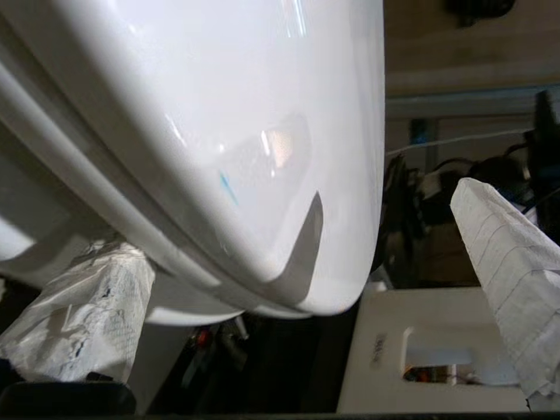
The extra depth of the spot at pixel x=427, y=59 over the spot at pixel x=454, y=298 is 968 mm.
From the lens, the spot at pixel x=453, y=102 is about 1034 mm away.
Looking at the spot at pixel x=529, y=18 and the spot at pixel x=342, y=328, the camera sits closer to the spot at pixel x=342, y=328.
